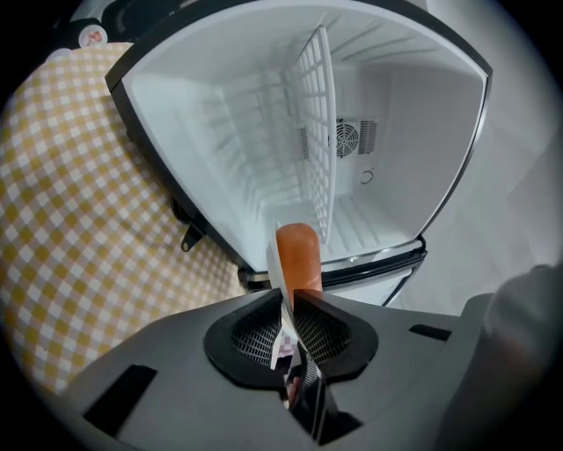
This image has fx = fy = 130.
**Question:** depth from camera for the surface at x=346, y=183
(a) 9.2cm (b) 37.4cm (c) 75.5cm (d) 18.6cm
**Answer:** (b) 37.4cm

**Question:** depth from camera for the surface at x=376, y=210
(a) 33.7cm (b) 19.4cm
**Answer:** (a) 33.7cm

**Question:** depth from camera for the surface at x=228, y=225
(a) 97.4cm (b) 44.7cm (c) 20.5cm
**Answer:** (c) 20.5cm

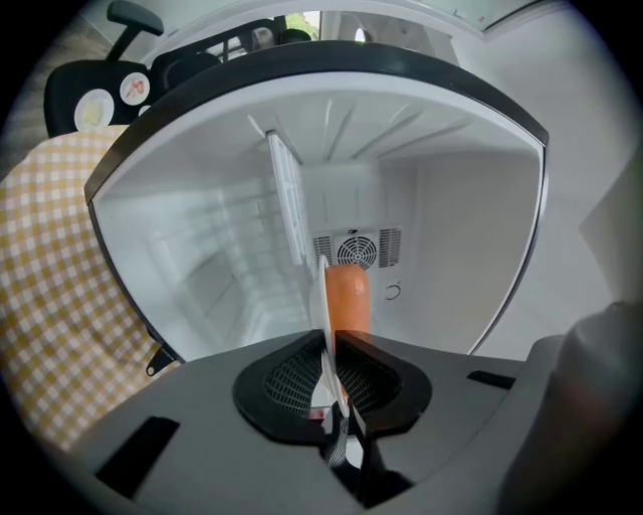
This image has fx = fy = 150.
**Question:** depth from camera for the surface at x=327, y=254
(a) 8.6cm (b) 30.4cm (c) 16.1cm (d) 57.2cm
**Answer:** (b) 30.4cm

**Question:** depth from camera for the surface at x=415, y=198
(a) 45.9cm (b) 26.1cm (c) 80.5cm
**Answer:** (b) 26.1cm

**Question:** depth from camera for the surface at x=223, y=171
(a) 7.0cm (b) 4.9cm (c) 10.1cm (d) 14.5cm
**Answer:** (d) 14.5cm

